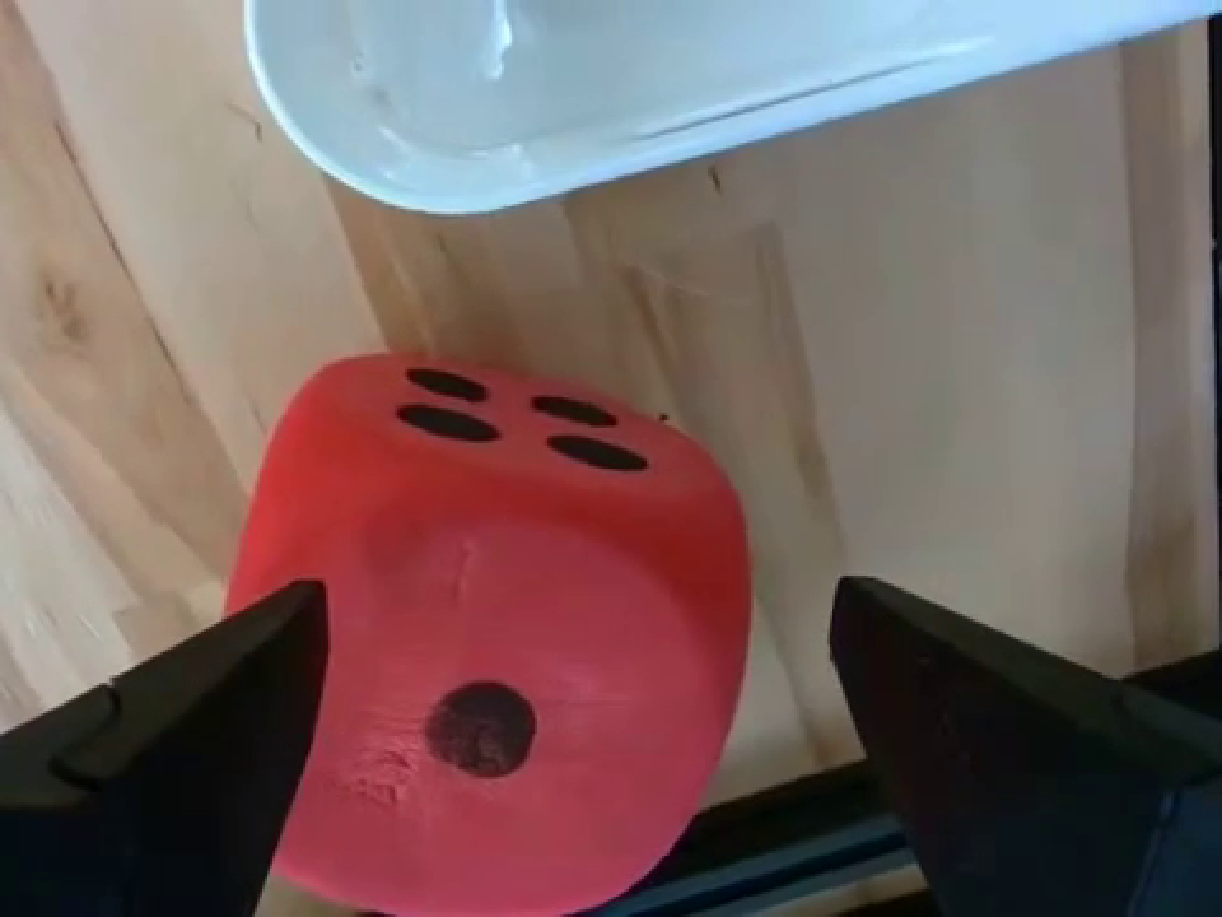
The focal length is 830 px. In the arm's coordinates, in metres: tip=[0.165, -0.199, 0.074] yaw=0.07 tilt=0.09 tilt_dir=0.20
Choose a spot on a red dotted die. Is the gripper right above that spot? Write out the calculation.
Red dotted die: pixel (495, 666)
Going straight down, the gripper lands at: (587, 603)
Error right in the picture: about -0.013 m
Error up in the picture: about -0.009 m
Picture right, in the arm's axes = (cos(yaw), sin(yaw)) = (cos(0.07), sin(0.07)) = (0.998, 0.070)
Picture up, in the arm's axes = (-sin(yaw), cos(yaw)) = (-0.070, 0.998)
Move = error right * picture right + error up * picture up = -0.013 * (0.998, 0.070) + (-0.009) * (-0.070, 0.998) = (-0.012, -0.010) m
Target = tip + move = (0.165, -0.199) + (-0.012, -0.010) = (0.153, -0.209) m
Length of the move = sqrt((-0.012)^2 + (-0.010)^2) = 0.016 m
Lined up (within 0.02 m)? 0.016 < 0.02, so yes
